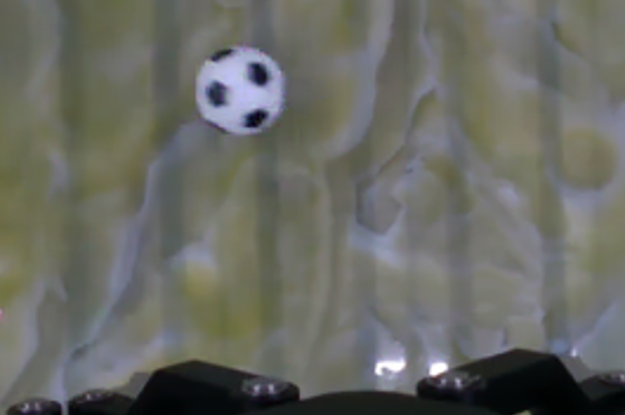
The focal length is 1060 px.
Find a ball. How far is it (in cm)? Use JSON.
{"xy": [239, 83], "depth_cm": 41.7}
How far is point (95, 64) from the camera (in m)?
0.445
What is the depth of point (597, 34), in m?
0.446
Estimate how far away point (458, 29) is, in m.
0.446
